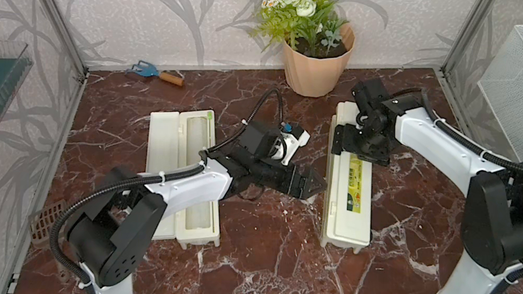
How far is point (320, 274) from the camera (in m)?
0.84
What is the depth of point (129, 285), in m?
0.58
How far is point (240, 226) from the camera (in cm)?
90.5
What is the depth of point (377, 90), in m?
0.76
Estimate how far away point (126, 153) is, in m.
1.03
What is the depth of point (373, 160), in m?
0.83
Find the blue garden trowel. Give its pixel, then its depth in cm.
(141, 68), 124.4 cm
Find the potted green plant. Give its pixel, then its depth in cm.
(302, 15), 94.1 cm
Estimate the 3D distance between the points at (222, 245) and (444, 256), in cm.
49.8
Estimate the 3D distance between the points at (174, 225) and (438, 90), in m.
0.88
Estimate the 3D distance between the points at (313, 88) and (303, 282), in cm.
51.9
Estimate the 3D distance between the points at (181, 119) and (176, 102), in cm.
14.5
